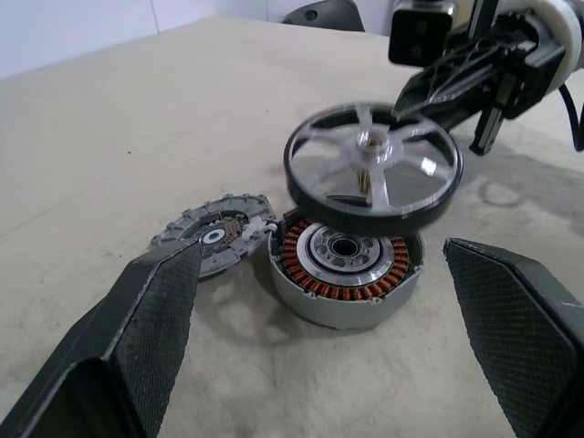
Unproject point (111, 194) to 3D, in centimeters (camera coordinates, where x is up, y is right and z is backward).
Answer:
(2.1, -13.9, -26.9)

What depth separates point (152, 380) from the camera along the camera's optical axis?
68 mm

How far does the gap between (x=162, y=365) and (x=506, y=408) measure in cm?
7.2

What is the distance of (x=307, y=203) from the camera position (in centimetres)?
13.0

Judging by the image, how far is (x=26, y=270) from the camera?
210 millimetres

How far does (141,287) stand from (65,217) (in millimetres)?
226

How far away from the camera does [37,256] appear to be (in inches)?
8.64

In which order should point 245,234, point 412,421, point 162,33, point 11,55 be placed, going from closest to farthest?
point 412,421 → point 245,234 → point 11,55 → point 162,33

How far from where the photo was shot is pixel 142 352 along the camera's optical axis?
0.212ft

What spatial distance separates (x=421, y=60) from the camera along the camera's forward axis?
219 mm

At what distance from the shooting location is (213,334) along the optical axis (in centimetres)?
17.2

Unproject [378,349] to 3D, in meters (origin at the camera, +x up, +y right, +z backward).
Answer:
(-0.059, 0.039, -0.163)

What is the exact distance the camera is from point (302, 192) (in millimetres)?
128

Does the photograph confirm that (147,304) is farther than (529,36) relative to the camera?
No

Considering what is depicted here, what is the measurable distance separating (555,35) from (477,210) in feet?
0.362

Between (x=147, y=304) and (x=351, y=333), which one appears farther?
(x=351, y=333)

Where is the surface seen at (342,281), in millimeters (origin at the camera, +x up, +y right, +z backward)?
(-28, 24, -169)

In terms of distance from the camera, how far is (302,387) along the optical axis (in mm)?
151

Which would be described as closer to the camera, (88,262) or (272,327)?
(272,327)

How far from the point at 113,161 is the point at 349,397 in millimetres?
274

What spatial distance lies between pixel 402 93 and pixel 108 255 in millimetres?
193

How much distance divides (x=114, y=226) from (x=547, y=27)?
0.914ft

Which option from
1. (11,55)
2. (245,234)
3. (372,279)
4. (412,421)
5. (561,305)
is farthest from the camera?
(11,55)
